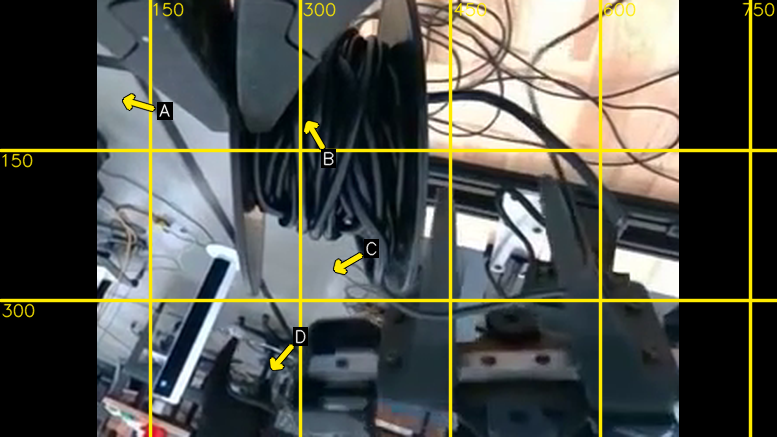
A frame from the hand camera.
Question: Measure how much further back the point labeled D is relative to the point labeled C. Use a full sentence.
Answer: Taking the point labeled C as the reference, the point labeled D is farther away by 1.14 m.

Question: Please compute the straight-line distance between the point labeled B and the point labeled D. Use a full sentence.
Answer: The point labeled B and the point labeled D are 4.36 m apart.

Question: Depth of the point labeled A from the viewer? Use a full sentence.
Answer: Seen from the camera, the point labeled A lies at a depth of 2.20 m.

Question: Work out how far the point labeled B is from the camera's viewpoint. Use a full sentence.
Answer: The depth of the point labeled B is 0.11 m.

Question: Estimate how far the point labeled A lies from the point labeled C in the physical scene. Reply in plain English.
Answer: Straight-line distance, the point labeled C to the point labeled A: 1.43 m.

